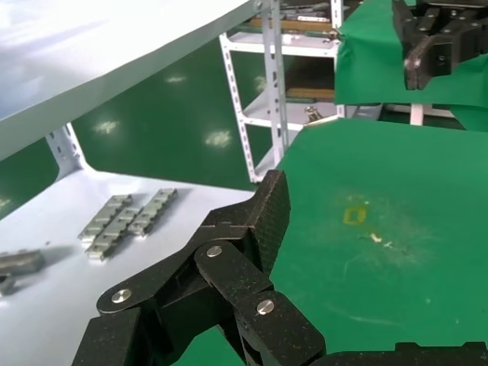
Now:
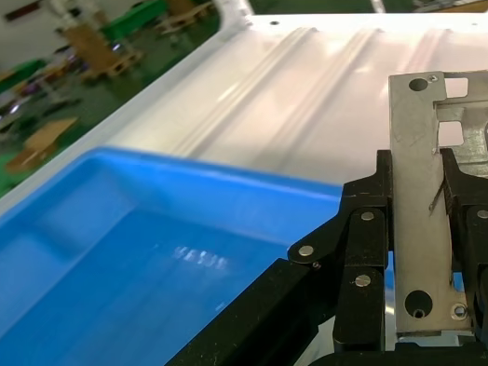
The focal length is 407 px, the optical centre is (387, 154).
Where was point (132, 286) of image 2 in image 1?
out of view
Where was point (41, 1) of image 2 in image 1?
out of view
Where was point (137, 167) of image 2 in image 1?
out of view
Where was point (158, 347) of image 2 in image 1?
out of view
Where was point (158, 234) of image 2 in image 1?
out of view
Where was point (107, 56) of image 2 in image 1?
out of view
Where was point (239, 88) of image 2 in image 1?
out of view
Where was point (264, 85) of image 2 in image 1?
out of view
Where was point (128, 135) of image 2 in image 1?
out of view
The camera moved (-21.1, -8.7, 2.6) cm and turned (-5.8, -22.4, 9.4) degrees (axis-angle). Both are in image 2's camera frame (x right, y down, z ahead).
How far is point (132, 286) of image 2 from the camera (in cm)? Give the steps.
In image 1: out of view, so can't triangulate
Estimated depth ≈ 40.6 cm
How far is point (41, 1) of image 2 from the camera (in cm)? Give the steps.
In image 1: out of view, so can't triangulate
Estimated depth ≈ 367.9 cm
